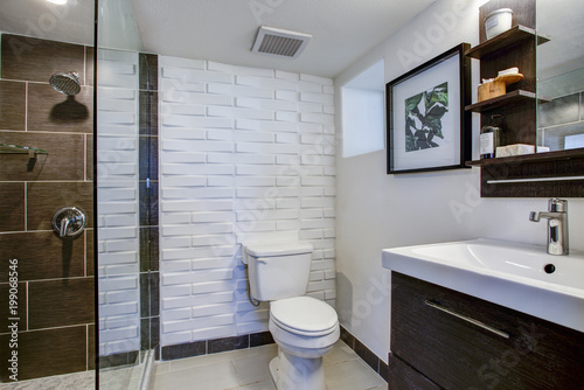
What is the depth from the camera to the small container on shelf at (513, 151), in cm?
107.3
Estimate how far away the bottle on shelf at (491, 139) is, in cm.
117.0
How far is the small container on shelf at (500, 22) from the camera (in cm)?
114.4
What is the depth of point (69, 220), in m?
1.721
